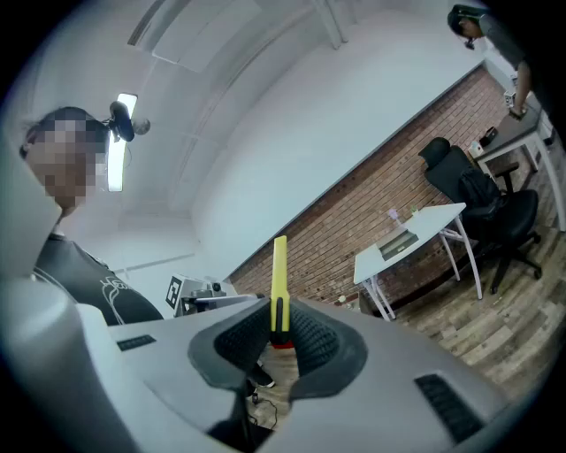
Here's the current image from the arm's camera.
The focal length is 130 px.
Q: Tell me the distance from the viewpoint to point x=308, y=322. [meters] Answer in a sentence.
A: Point x=308, y=322 has a depth from the camera of 0.074m.
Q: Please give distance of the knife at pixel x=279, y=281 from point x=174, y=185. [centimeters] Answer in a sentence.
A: The distance separating the knife at pixel x=279, y=281 and point x=174, y=185 is roughly 274.0cm.
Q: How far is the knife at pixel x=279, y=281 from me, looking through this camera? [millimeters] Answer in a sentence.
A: Along the camera's viewing axis, the knife at pixel x=279, y=281 is 114mm out.
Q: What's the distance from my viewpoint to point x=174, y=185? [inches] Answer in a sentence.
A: From the viewpoint of this photo, point x=174, y=185 is 75.2in away.
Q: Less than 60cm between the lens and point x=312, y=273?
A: Nope
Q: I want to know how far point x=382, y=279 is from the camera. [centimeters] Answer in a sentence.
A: In camera coordinates, point x=382, y=279 has a depth of 105.6cm.
